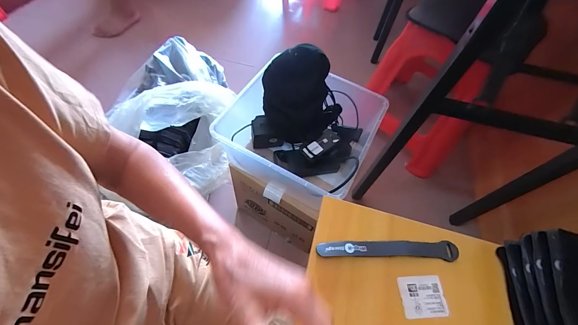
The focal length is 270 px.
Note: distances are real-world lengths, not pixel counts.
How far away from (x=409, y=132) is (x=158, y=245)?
0.550m

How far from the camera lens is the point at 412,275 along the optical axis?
1.221 ft

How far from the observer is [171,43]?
0.878 meters

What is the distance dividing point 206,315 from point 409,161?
895 mm

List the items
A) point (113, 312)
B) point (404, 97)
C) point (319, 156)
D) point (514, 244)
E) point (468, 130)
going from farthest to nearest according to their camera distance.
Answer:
point (404, 97), point (468, 130), point (319, 156), point (514, 244), point (113, 312)

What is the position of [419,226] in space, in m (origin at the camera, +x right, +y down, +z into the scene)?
(0.193, 0.094, 0.402)

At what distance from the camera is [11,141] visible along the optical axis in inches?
6.87

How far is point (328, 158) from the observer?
63.7 cm

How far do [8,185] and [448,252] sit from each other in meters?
0.468

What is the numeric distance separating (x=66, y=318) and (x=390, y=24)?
58.37 inches

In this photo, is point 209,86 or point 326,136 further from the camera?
point 209,86

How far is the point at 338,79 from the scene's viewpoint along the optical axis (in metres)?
0.657

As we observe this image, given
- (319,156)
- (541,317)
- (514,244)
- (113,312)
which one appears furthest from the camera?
(319,156)

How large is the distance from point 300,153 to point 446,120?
0.568 metres

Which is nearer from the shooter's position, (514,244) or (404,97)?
(514,244)

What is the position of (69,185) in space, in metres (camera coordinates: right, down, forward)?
(-0.175, 0.018, 0.219)

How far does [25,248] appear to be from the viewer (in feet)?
0.615

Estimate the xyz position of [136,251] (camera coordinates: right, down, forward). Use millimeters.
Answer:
(-201, 117, 359)

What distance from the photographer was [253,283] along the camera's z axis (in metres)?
0.212

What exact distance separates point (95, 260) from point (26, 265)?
64 mm

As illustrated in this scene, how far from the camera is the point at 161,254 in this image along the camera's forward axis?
0.400m

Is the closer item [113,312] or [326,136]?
[113,312]

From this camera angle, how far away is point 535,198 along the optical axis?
70.2 centimetres
